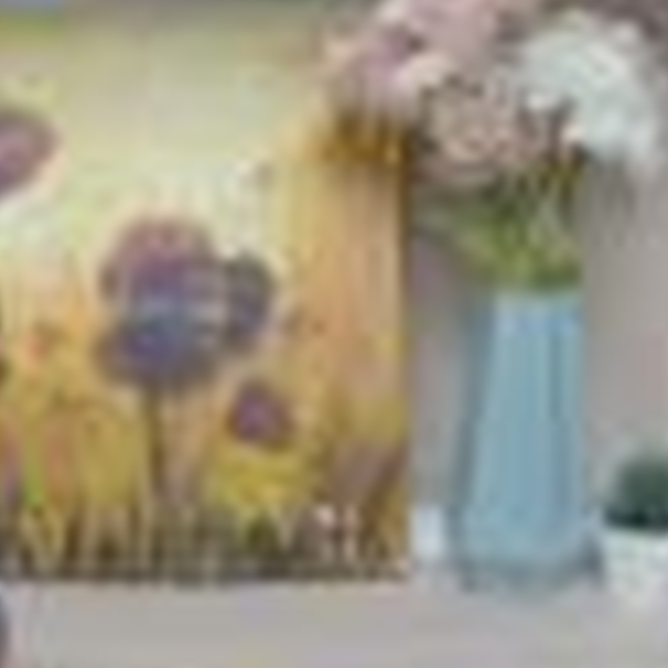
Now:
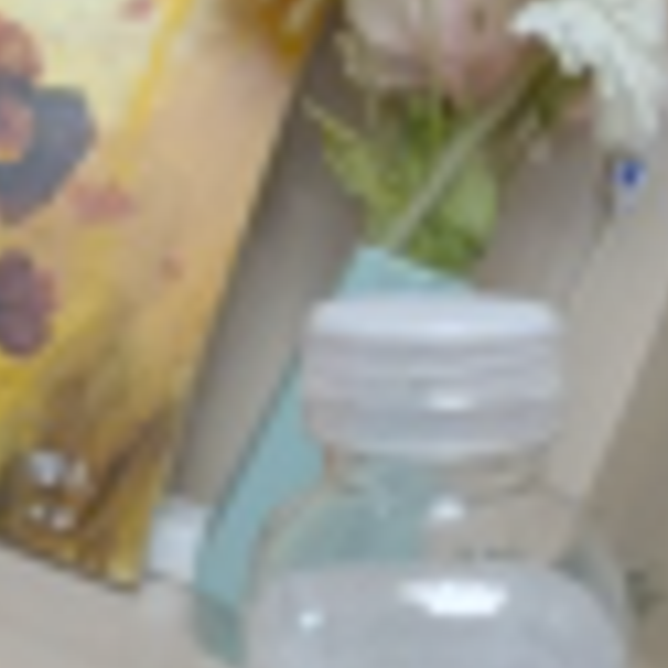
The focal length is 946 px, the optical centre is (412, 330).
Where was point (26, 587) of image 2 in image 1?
[344, 601]
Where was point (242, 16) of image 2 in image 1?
[343, 158]
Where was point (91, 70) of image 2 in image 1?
[252, 234]
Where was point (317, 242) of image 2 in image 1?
[447, 292]
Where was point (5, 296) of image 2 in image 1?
[255, 413]
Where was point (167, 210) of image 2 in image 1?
[345, 312]
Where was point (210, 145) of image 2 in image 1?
[357, 258]
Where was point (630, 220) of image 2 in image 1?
[647, 194]
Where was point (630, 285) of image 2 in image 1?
[662, 239]
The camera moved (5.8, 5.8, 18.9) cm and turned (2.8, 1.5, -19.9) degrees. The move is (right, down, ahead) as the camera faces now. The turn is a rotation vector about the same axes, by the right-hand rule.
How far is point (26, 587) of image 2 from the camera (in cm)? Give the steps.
Same point in image 1: (344, 601)
Lens distortion: too large to triangulate
Depth by eye ≈ 40.9 cm
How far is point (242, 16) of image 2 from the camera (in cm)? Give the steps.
Same point in image 1: (343, 158)
Lens distortion: too large to triangulate
Depth by eye ≈ 44.8 cm
